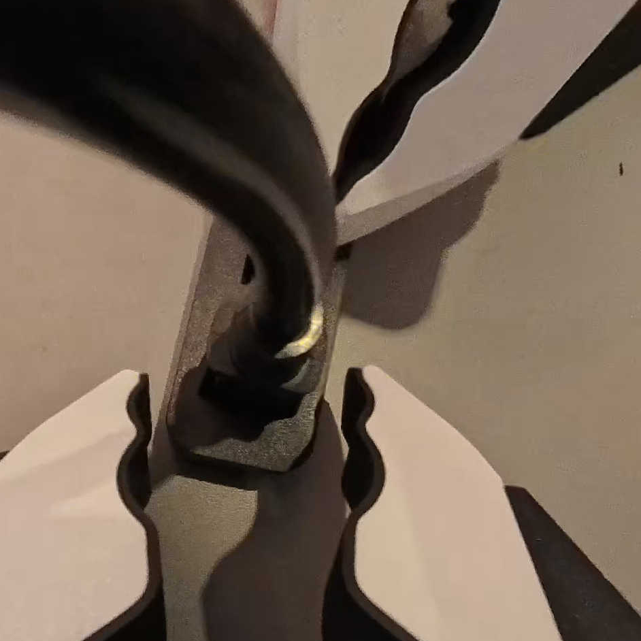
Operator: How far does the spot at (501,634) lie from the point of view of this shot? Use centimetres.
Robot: 7
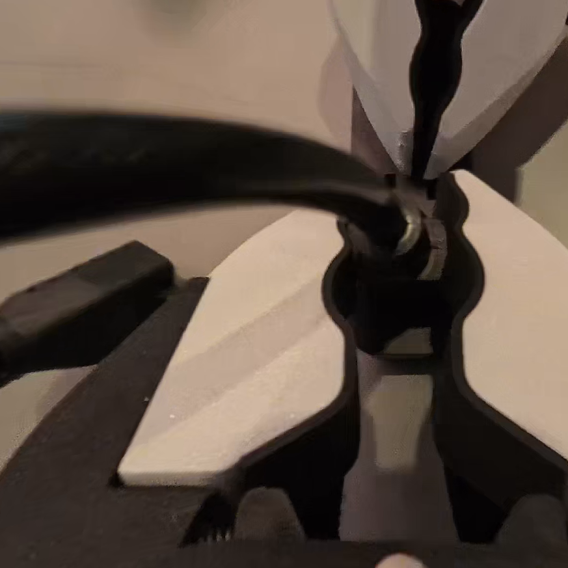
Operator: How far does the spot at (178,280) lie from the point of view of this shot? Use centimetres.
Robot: 20
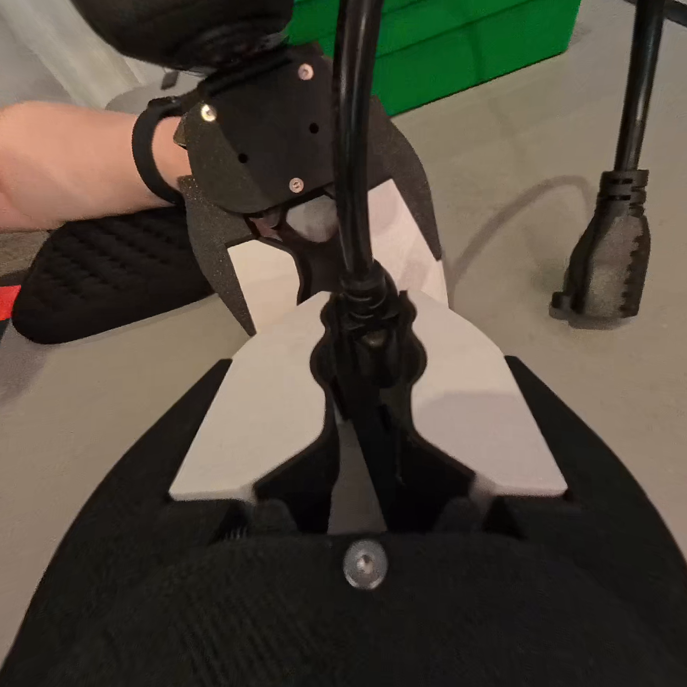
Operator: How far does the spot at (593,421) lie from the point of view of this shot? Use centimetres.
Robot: 15
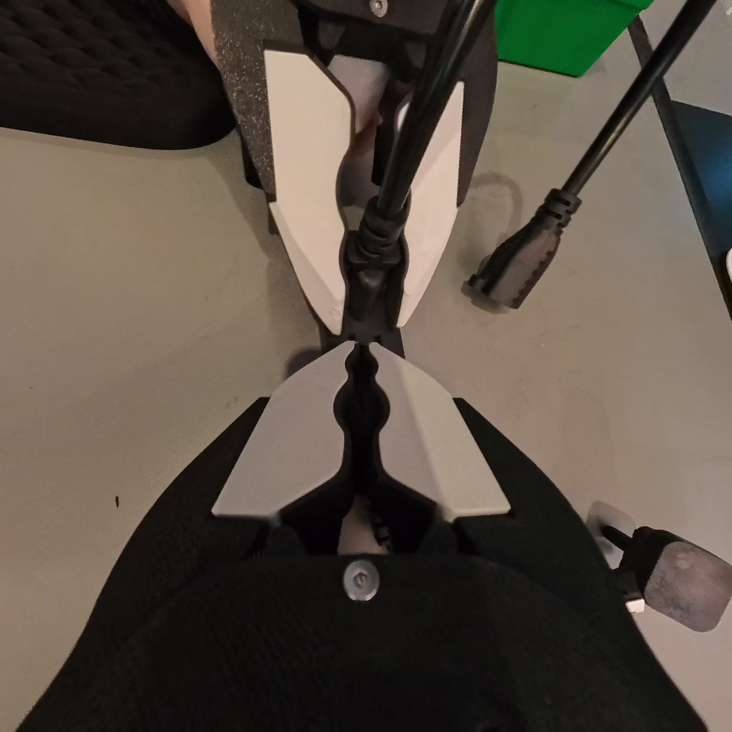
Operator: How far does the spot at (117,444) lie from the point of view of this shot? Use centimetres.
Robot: 14
